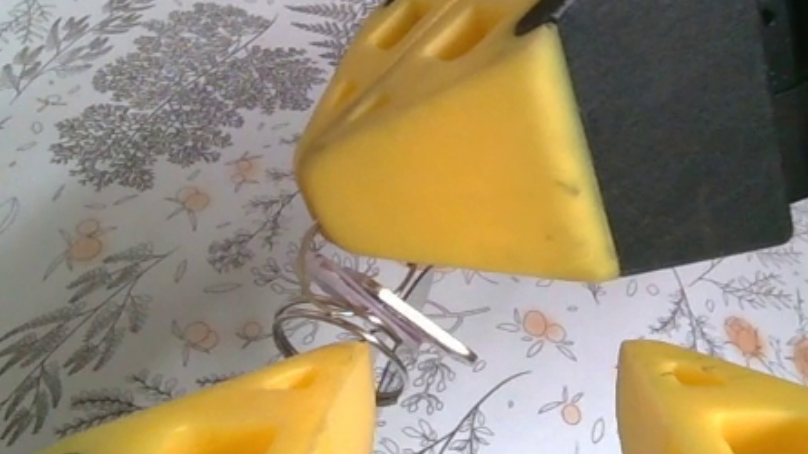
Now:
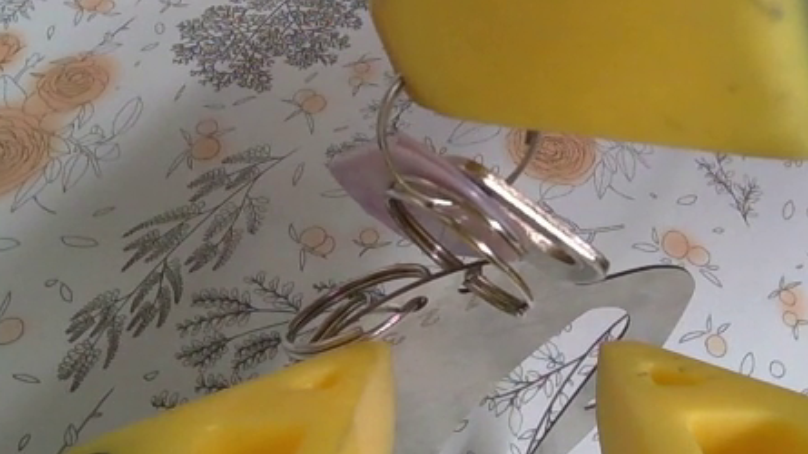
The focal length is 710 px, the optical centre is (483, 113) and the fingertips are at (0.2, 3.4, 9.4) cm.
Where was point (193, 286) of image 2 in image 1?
[72, 388]
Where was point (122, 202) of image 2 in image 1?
out of view
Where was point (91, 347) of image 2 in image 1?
out of view
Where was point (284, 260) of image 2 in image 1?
[167, 357]
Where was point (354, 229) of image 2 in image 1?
[237, 323]
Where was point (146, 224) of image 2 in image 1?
[21, 328]
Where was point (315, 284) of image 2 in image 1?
[197, 379]
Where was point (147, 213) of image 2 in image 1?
[24, 316]
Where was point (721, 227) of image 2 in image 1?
[575, 306]
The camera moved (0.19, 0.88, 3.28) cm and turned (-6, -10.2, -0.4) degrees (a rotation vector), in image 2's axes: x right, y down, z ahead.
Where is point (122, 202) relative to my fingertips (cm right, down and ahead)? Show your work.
In image 1: out of view, so can't triangulate
Estimated depth ≈ 25.9 cm
Right of the camera = (x - centre x) * depth / focal length = (122 - 483) * 25.9 / 710 = -13.2 cm
Down from the camera = (y - centre y) * depth / focal length = (202 - 113) * 25.9 / 710 = 3.2 cm
From the fingertips = (right, down, depth) - fingertips = (-13.2, 3.2, 25.9) - (0.2, 3.4, 9.4) = (-13.4, -0.2, 16.5) cm
Would the fingertips close on that exact spot? no
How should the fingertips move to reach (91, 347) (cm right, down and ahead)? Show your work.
In image 1: out of view, so can't triangulate
Estimated depth ≈ 22.4 cm
Right of the camera ≈ -12.5 cm
Down from the camera ≈ 7.5 cm
From the fingertips = (right, down, depth) - fingertips = (-12.5, 7.5, 22.4) - (0.2, 3.4, 9.4) = (-12.7, 4.1, 13.0) cm
Would the fingertips close on that exact spot? no
